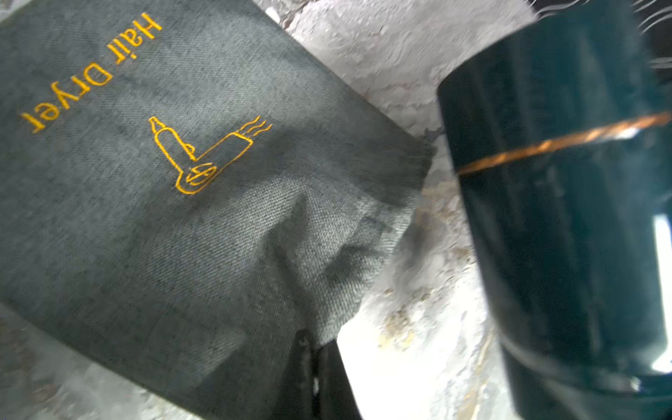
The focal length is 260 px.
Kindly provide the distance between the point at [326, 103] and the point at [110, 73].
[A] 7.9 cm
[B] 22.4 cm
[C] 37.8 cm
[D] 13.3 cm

D

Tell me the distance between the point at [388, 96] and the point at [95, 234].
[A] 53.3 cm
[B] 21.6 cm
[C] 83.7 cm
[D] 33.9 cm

B

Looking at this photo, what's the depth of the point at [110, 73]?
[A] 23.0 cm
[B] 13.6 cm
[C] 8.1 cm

B

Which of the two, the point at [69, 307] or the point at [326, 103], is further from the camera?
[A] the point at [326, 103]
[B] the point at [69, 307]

A

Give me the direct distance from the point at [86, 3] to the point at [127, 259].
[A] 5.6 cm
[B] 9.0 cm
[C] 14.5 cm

C

